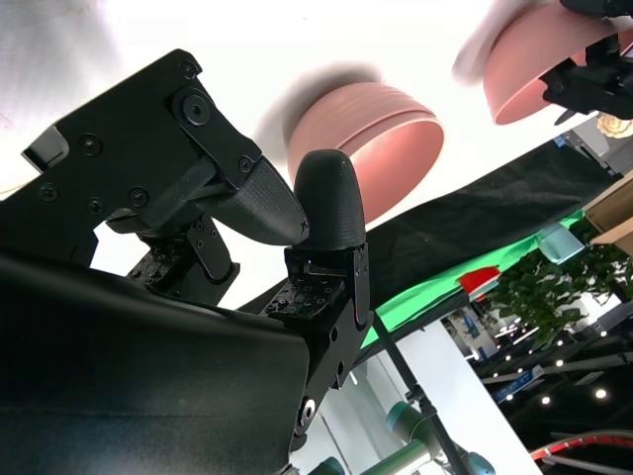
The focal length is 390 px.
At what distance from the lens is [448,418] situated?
184.3 centimetres

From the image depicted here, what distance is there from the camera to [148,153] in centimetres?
7.4

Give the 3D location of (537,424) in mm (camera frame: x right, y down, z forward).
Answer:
(2810, 2366, 4960)

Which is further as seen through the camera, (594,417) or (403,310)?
(594,417)

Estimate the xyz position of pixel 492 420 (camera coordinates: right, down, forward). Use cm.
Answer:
(82.4, 85.8, 184.2)

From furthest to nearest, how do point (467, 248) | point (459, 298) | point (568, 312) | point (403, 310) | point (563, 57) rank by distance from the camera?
1. point (568, 312)
2. point (459, 298)
3. point (403, 310)
4. point (467, 248)
5. point (563, 57)

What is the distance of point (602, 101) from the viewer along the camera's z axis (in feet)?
0.981

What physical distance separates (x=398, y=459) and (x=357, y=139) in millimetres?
1240

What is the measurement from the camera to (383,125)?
0.242m

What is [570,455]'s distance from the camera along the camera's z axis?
446.2 cm

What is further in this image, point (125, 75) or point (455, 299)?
point (455, 299)

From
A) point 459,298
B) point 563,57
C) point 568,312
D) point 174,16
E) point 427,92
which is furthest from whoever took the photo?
point 568,312

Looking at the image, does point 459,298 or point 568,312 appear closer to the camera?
point 459,298

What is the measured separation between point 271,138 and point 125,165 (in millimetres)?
232

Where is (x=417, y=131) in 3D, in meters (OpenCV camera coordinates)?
(0.079, -0.087, 0.310)

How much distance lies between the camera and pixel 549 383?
4967 millimetres

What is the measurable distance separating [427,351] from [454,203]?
48.48 inches

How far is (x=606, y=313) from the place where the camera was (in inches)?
180.51

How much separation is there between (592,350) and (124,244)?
5807 millimetres

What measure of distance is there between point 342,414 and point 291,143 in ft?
5.403

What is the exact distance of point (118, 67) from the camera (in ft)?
0.612

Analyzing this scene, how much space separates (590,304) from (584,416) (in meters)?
1.407

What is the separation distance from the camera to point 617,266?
3.959m
